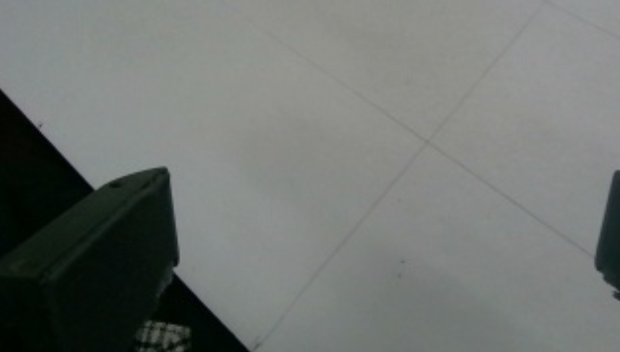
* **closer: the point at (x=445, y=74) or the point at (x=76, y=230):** the point at (x=76, y=230)
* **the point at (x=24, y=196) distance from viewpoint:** 22.5 cm
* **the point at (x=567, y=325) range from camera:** 14.9 cm
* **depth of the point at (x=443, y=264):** 16.5 cm
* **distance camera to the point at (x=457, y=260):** 16.4 cm
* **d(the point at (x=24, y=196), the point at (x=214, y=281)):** 11.6 cm
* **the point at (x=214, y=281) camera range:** 18.1 cm
